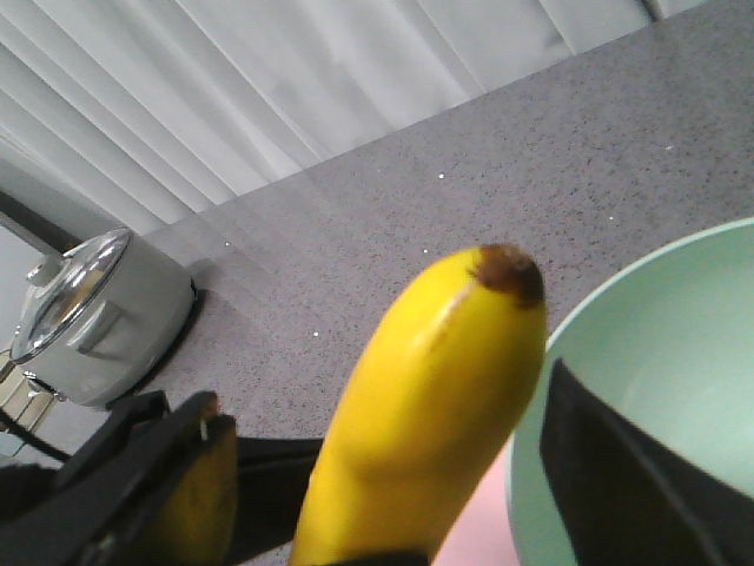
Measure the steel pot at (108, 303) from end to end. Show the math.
Actual size ≈ 23.2 cm
Edges: (47, 385), (145, 242)
Size in the image = √((145 − 47)² + (385 − 242)²) = 173 px
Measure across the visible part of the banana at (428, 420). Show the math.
Actual size ≈ 3.2 cm
Edges: (352, 376), (492, 458)
Size in the image = √((492 − 352)² + (458 − 376)²) = 162 px
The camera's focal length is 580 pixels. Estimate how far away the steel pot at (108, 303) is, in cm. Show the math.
Distance = focal length × actual size / size in the image = 580 × 23.2 / 173 = 77.8 cm
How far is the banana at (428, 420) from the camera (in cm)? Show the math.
Distance = focal length × actual size / size in the image = 580 × 3.2 / 162 = 11.5 cm
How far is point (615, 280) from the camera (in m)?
0.280
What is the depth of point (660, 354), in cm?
28.8
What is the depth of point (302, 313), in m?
0.667
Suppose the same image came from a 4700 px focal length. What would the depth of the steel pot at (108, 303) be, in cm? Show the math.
Distance = focal length × actual size / size in the image = 4700 × 23.2 / 173 = 630.3 cm
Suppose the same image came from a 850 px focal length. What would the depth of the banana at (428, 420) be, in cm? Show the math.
Distance = focal length × actual size / size in the image = 850 × 3.2 / 162 = 16.8 cm
